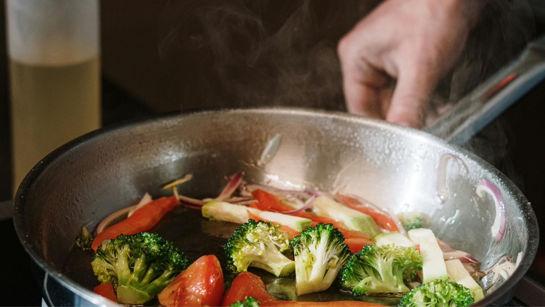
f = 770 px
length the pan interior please The longest measurement of the pan interior is around 29.8 centimeters.
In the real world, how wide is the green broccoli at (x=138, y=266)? In reality, the green broccoli at (x=138, y=266) is 4.6 centimeters wide.
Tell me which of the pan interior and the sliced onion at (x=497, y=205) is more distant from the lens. Between the pan interior and the sliced onion at (x=497, y=205), the greater distance from the camera belongs to the pan interior.
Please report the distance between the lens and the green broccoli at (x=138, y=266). The z-distance from the camera to the green broccoli at (x=138, y=266) is 36.6 centimeters.
